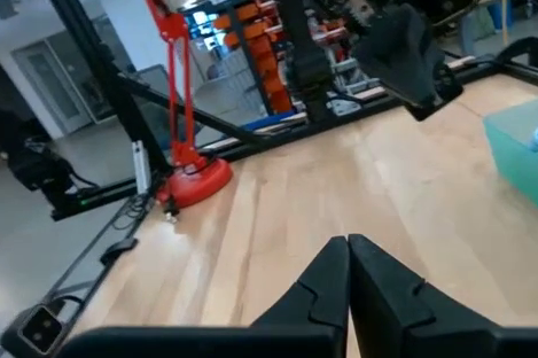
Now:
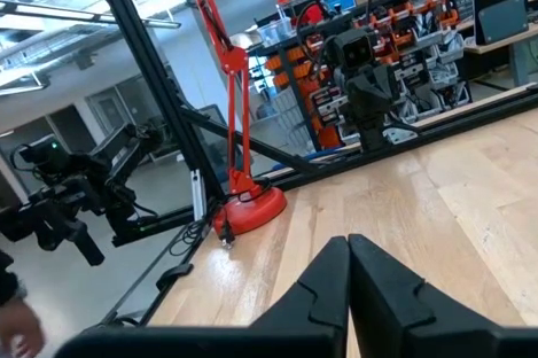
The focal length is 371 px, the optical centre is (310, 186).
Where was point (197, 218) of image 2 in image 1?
[141, 191]
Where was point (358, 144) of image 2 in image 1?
[304, 114]
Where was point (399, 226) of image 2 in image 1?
[337, 199]
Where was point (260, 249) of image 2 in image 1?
[206, 222]
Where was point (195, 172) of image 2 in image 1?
[137, 144]
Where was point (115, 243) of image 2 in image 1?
[54, 218]
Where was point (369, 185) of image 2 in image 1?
[313, 157]
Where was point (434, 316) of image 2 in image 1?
on the gripper
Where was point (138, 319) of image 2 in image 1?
[82, 297]
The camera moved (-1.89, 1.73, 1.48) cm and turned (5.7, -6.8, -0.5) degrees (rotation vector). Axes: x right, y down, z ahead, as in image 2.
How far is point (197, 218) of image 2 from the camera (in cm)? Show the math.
In image 1: (141, 191)
Lens distortion: small
Corrected for the turn = (141, 191) rotated by (-5.7, 6.8, 0.5) degrees = (191, 226)
Parallax in y = 226 − 218 = 8 px, too small to triangulate
Depth by eye ≈ 74.1 cm
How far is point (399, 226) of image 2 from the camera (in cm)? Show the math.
In image 1: (337, 199)
Lens distortion: small
Corrected for the turn = (337, 199) rotated by (-5.7, 6.8, 0.5) degrees = (382, 237)
Parallax in x = 382 − 399 = -17 px
Pixels from centre = 382 − 310 = 72 px
Depth = (focal length × move right − pixels from centre × move ahead) ÷ parallax = (371 × (-1.89) − 72 × 1.48) ÷ (-17) = (-701.19 − 106.56) ÷ (-17) = -807.75 ÷ (-17) = 47.5 cm
